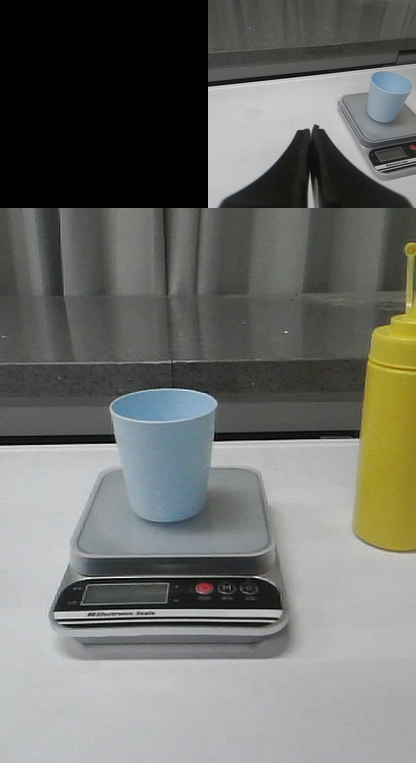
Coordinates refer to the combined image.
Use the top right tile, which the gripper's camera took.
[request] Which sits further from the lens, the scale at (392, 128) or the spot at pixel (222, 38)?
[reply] The spot at pixel (222, 38)
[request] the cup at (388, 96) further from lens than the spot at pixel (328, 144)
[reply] Yes
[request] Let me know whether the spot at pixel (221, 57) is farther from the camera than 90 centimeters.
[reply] No
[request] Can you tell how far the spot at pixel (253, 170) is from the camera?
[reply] 37.1 centimeters
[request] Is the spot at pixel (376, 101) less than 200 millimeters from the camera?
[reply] No
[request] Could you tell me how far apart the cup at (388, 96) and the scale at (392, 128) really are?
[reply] 7.7 centimeters
